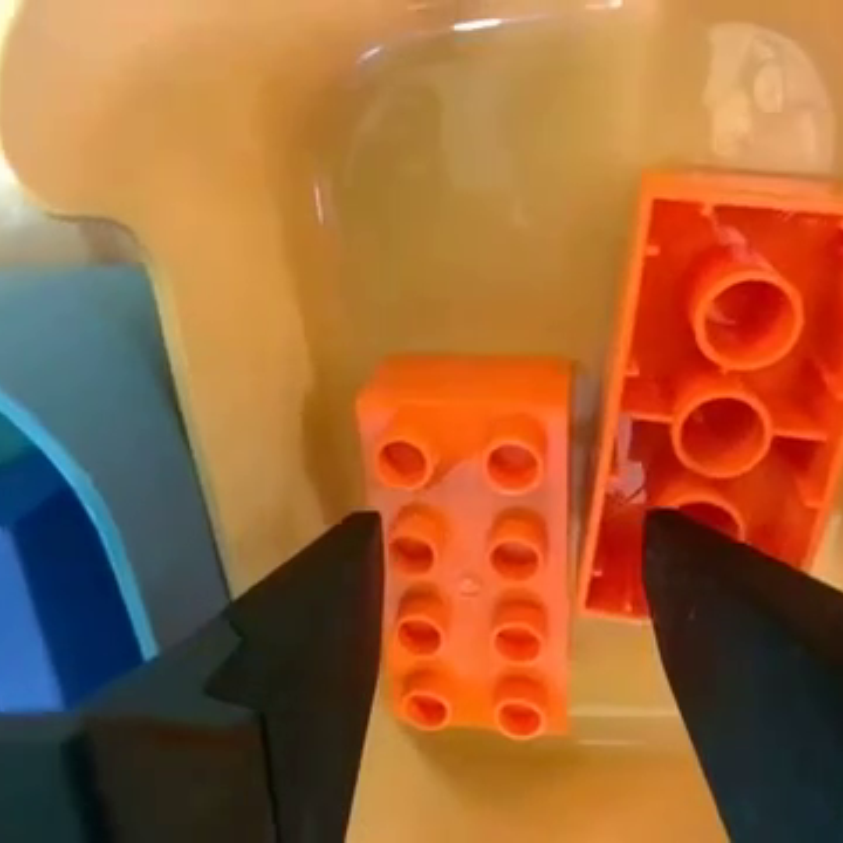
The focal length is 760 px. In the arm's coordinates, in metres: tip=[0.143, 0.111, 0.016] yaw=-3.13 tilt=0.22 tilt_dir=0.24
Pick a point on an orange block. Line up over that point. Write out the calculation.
Orange block: pixel (471, 539)
Spot straight below the gripper: (525, 540)
Error right in the image ≈ -0.009 m
Error up in the image ≈ -0.002 m
Image right, in the arm's axes = (cos(yaw), sin(yaw)) = (cos(-3.13), sin(-3.13)) = (-1.000, -0.012)
Image up, in the arm's axes = (-sin(yaw), cos(yaw)) = (0.012, -1.000)
Move = error right × image right + error up × image up = -0.009 × (-1.000, -0.012) + (-0.002) × (0.012, -1.000) = (0.009, 0.002) m
Goal = tip + move = (0.143, 0.111) + (0.009, 0.002) = (0.152, 0.113) m
Length of the move = √(0.009² + 0.002²) = 0.009 m
Lined up already (within 0.02 m)? 0.009 < 0.02, so yes
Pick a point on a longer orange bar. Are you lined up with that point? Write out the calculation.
Longer orange bar: pixel (750, 385)
Spot straight below the gripper: (525, 540)
Error right in the image ≈ 0.028 m
Error up in the image ≈ 0.023 m
Image right, in the arm's axes = (cos(yaw), sin(yaw)) = (cos(-3.13), sin(-3.13)) = (-1.000, -0.012)
Image up, in the arm's axes = (-sin(yaw), cos(yaw)) = (0.012, -1.000)
Move = error right × image right + error up × image up = 0.028 × (-1.000, -0.012) + 0.023 × (0.012, -1.000) = (-0.028, -0.023) m
Goal = tip + move = (0.143, 0.111) + (-0.028, -0.023) = (0.115, 0.088) m
Length of the move = √((-0.028)² + (-0.023)²) = 0.036 m
Lined up (within 0.02 m)? 0.036 ≥ 0.02, so no
